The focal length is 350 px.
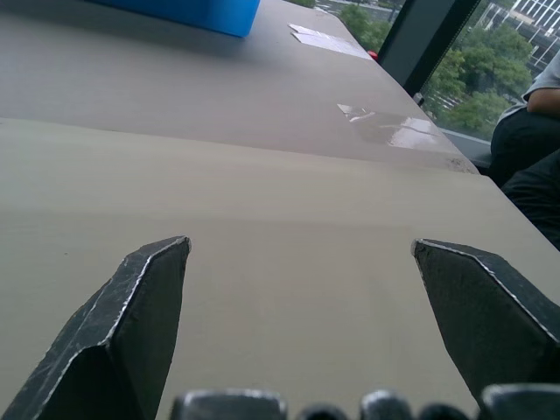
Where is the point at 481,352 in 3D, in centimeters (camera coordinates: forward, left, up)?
(7.2, -4.3, -3.0)

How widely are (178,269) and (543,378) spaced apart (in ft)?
0.261

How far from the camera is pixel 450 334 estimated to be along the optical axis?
85 millimetres

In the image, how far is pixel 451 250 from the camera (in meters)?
0.086

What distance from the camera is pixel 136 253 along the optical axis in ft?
0.264

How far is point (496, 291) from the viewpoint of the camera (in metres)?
0.069

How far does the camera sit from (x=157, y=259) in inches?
3.08

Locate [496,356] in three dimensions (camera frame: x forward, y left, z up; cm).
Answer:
(6.8, -4.4, -2.9)

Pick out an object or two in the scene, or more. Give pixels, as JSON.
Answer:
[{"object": "person", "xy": [533, 150]}]

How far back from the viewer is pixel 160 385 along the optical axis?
7.5cm

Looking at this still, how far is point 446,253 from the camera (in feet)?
0.287

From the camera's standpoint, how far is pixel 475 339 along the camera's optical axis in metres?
0.074
